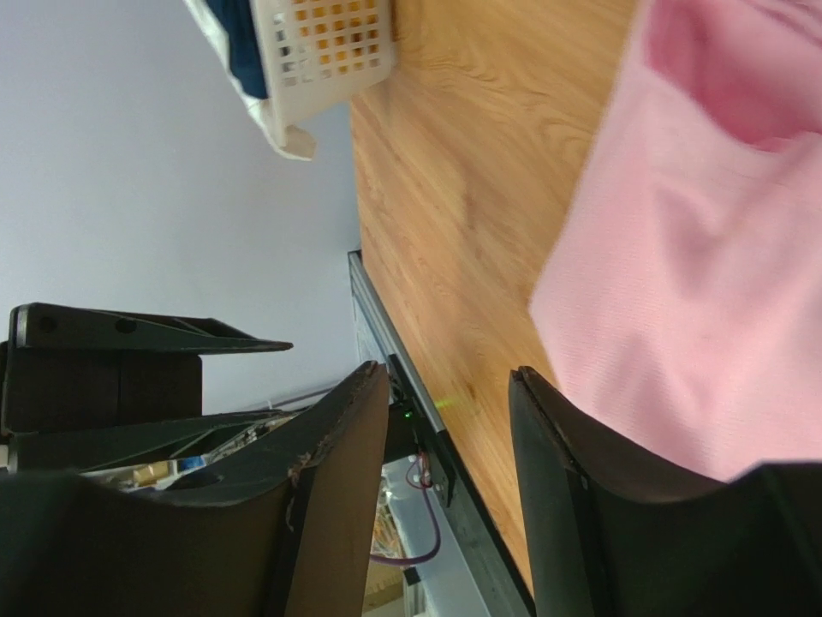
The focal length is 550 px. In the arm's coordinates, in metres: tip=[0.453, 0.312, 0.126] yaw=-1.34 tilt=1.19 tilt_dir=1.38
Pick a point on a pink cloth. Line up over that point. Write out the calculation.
Pink cloth: at (768, 315)
Spot straight below the gripper: (738, 294)
Gap right in the image ≈ 0.013 m
Gap up in the image ≈ -0.003 m
Image right, in the arm's axes = (cos(yaw), sin(yaw)) = (cos(-1.34), sin(-1.34)) = (0.229, -0.973)
Image up, in the arm's axes = (-sin(yaw), cos(yaw)) = (0.973, 0.229)
Move = gap right × image right + gap up × image up = 0.013 × (0.229, -0.973) + (-0.003) × (0.973, 0.229) = (0.000, -0.013) m
New position = tip + move = (0.453, 0.312) + (0.000, -0.013) = (0.453, 0.299) m
Distance to move = √(0.000² + (-0.013)²) = 0.013 m
Lined up already (within 0.02 m)? 0.013 < 0.02, so yes
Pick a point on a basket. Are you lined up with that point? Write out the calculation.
Basket: at (323, 37)
Spot straight below the gripper: (738, 294)
Gap right in the image ≈ -0.318 m
Gap up in the image ≈ 0.070 m
Image right, in the arm's axes = (cos(yaw), sin(yaw)) = (cos(-1.34), sin(-1.34)) = (0.229, -0.973)
Image up, in the arm's axes = (-sin(yaw), cos(yaw)) = (0.973, 0.229)
Move = gap right × image right + gap up × image up = -0.318 × (0.229, -0.973) + 0.070 × (0.973, 0.229) = (-0.005, 0.325) m
New position = tip + move = (0.453, 0.312) + (-0.005, 0.325) = (0.448, 0.637) m
Distance to move = √((-0.005)² + 0.325²) = 0.325 m
Lined up (within 0.02 m)? 0.325 ≥ 0.02, so no
